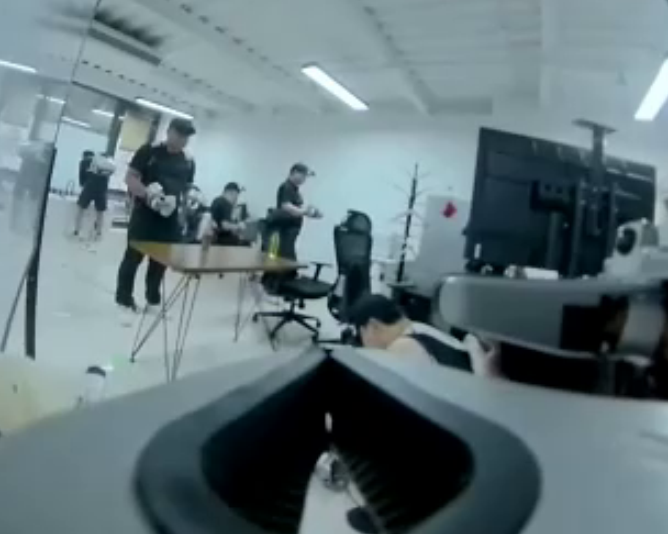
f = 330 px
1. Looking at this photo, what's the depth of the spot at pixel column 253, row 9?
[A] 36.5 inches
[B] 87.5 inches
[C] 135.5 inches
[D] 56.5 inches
B
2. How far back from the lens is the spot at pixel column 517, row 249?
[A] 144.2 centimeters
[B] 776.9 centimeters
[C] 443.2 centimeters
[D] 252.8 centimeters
A
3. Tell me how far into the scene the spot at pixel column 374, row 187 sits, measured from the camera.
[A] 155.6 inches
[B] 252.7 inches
A
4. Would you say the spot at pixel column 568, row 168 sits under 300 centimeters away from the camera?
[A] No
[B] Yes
B
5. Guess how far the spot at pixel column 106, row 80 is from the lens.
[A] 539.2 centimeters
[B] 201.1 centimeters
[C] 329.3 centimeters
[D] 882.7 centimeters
C
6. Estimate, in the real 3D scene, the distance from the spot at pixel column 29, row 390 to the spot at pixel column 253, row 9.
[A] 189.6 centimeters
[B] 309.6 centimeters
B
